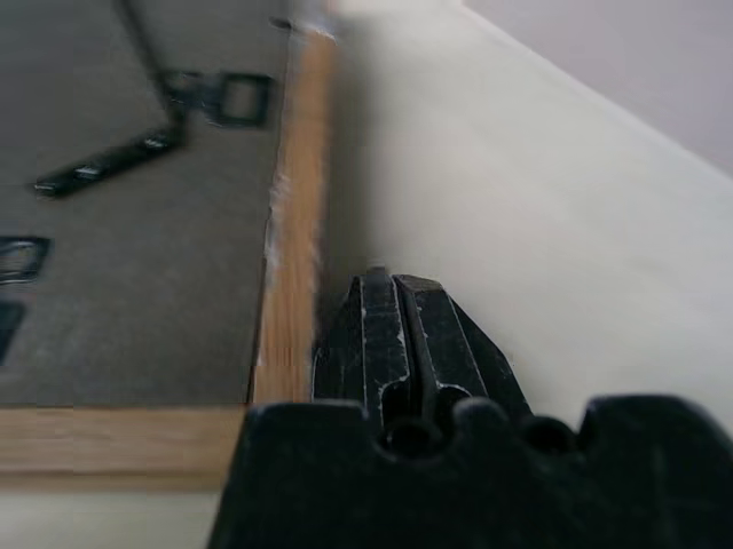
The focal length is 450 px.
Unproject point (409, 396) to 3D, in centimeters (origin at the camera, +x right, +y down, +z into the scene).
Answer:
(0.7, 1.8, 6.7)

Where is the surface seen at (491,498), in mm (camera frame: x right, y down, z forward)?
(15, 25, 51)

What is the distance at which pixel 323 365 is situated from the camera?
6.9 centimetres

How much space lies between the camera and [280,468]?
2.04 inches

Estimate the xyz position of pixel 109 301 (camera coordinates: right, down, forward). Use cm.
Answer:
(-5.4, 0.6, 9.7)

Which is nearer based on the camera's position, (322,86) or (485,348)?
(485,348)

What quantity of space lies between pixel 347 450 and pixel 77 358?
6.4cm

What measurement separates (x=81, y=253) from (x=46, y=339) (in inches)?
0.85

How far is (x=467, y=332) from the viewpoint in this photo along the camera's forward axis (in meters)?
0.07

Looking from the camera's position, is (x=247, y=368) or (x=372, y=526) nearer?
(x=372, y=526)

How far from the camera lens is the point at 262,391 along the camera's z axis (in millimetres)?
79

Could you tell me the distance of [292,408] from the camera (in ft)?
0.19

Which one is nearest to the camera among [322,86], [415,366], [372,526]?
[372,526]

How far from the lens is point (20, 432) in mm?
82

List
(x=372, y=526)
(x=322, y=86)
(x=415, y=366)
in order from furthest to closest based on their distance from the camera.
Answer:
(x=322, y=86) → (x=415, y=366) → (x=372, y=526)

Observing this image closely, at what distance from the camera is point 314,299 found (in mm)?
90

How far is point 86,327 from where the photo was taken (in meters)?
0.09

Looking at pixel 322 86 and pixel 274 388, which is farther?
pixel 322 86

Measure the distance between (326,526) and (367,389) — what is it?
2.0 centimetres

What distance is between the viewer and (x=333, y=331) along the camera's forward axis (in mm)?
75

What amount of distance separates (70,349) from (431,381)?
0.238ft
